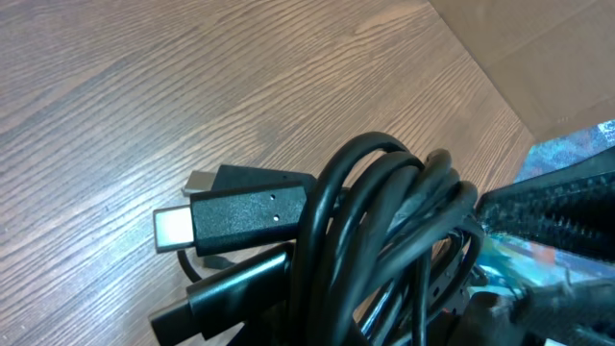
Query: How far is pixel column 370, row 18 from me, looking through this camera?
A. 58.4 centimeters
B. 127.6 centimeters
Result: A
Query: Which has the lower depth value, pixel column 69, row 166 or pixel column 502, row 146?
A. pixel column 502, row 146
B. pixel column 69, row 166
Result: B
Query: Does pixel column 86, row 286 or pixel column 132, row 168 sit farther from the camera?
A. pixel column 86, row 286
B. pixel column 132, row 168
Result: B
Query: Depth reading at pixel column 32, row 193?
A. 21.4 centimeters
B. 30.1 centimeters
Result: B
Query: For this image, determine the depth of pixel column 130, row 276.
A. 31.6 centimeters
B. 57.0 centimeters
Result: A
